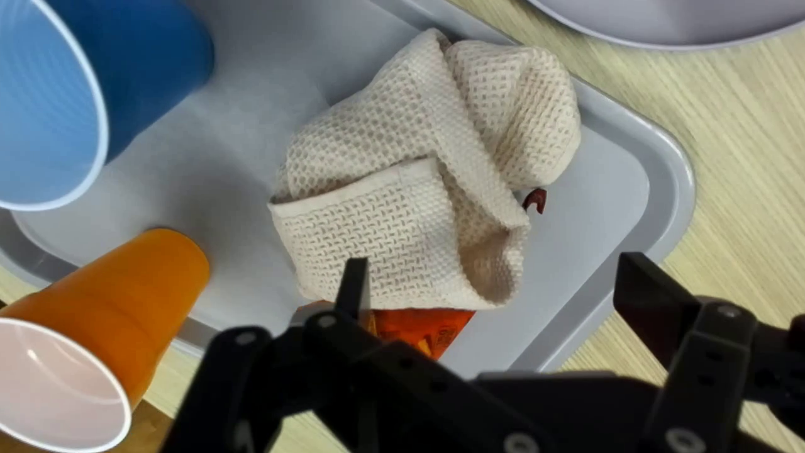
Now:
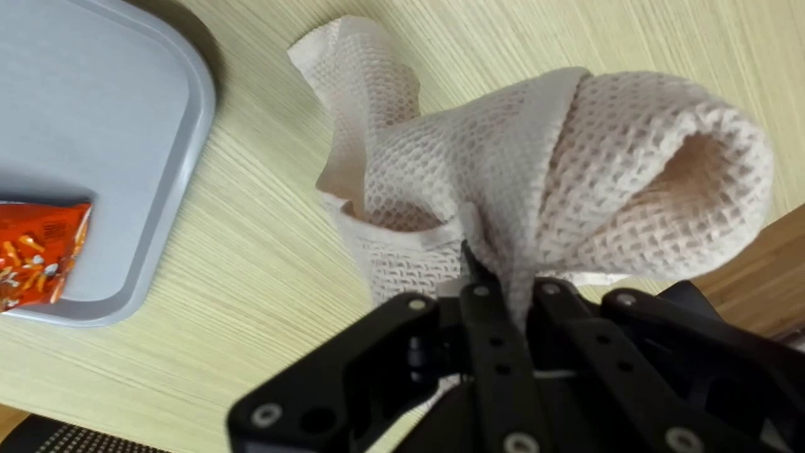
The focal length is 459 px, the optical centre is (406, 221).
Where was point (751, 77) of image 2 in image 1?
out of view
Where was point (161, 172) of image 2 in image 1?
[568, 296]
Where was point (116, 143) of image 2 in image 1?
[536, 261]
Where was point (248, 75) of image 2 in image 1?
[720, 198]
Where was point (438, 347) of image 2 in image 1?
moved
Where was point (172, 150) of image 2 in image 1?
[594, 275]
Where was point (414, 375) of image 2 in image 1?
moved
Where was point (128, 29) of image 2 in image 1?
[609, 143]
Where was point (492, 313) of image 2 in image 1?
on the gripper
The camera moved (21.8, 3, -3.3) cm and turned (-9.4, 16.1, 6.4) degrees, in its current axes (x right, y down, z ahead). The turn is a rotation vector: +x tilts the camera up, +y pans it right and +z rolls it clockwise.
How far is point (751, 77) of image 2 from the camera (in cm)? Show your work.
Match in image 1: out of view, so can't triangulate
Estimated depth ≈ 43.2 cm
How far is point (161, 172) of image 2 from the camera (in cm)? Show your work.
Match in image 1: (568, 296)
Lens distortion: small
With the camera's turn undone = (568, 296) rotated by (9.4, -16.1, -6.4) degrees = (435, 207)
Shift in x = 435 - 161 = 274 px
Pixels from centre = 435 - 406 = 29 px
Depth = (focal length × move right - pixels from centre × move ahead) / shift = (459 × 21.8 - 29 × (-3.3)) / 274 = (10006.2 - (-95.7)) / 274 = 10101.9 / 274 = 36.9 cm
